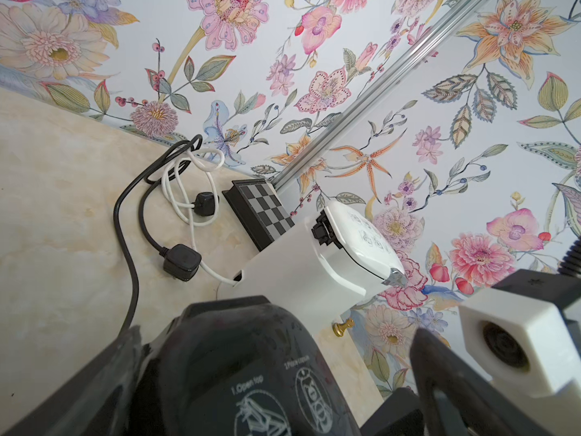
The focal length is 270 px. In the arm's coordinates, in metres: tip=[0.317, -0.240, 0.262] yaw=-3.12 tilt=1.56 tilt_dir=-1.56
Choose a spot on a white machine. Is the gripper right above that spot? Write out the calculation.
White machine: pixel (332, 262)
Where the gripper would land: below the image
Error right in the image ~ 0.145 m
Error up in the image ~ 0.196 m
Image right, in the arm's axes = (cos(yaw), sin(yaw)) = (cos(-3.12), sin(-3.12)) = (-1.000, -0.022)
Image up, in the arm's axes = (-sin(yaw), cos(yaw)) = (0.022, -1.000)
Move = error right * image right + error up * image up = 0.145 * (-1.000, -0.022) + 0.196 * (0.022, -1.000) = (-0.141, -0.199) m
New position = tip + move = (0.317, -0.240) + (-0.141, -0.199) = (0.176, -0.439) m
Distance to move = sqrt((-0.141)**2 + (-0.199)**2) = 0.244 m
Lined up (within 0.02 m)? 0.244 >= 0.02, so no
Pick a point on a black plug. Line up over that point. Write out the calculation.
Black plug: pixel (204, 199)
Where the gripper would land: below the image
Error right in the image ~ 0.018 m
Error up in the image ~ 0.373 m
Image right, in the arm's axes = (cos(yaw), sin(yaw)) = (cos(-3.12), sin(-3.12)) = (-1.000, -0.022)
Image up, in the arm's axes = (-sin(yaw), cos(yaw)) = (0.022, -1.000)
Move = error right * image right + error up * image up = 0.018 * (-1.000, -0.022) + 0.373 * (0.022, -1.000) = (-0.010, -0.373) m
New position = tip + move = (0.317, -0.240) + (-0.010, -0.373) = (0.307, -0.613) m
Distance to move = sqrt((-0.010)**2 + (-0.373)**2) = 0.373 m
Lined up before the move (within 0.02 m)? 0.373 >= 0.02, so no
